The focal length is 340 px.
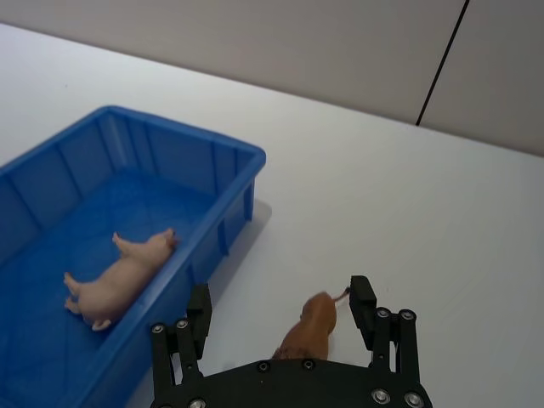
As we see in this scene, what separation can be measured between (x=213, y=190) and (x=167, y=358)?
0.713 ft

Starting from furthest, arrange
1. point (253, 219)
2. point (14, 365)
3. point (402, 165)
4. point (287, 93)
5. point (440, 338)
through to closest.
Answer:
point (287, 93) > point (402, 165) > point (253, 219) > point (440, 338) > point (14, 365)

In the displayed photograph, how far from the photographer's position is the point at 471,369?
237 millimetres

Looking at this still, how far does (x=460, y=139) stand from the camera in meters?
0.450

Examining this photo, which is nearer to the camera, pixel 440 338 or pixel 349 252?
pixel 440 338

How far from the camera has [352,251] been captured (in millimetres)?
307

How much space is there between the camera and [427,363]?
9.39 inches

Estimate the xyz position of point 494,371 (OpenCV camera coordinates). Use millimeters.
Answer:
(160, 119, 237)

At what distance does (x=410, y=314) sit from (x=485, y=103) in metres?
0.388

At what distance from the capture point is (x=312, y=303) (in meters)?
0.215

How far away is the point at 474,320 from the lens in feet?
0.862

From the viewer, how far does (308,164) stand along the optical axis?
39.5 centimetres

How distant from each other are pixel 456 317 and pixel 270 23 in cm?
42.7

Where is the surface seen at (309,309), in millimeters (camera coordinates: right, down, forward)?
(25, 67, 212)

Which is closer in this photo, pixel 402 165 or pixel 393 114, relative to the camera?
pixel 402 165

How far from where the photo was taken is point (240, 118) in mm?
461

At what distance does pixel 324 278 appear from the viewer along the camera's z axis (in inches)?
11.20

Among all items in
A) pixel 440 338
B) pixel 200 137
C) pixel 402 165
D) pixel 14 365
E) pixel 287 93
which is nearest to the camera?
pixel 14 365

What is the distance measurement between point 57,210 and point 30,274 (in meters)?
0.061

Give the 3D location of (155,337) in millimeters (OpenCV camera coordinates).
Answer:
(-49, 57, 143)

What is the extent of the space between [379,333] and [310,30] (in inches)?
16.80

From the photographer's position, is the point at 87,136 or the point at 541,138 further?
the point at 541,138

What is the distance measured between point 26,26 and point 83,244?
605 millimetres
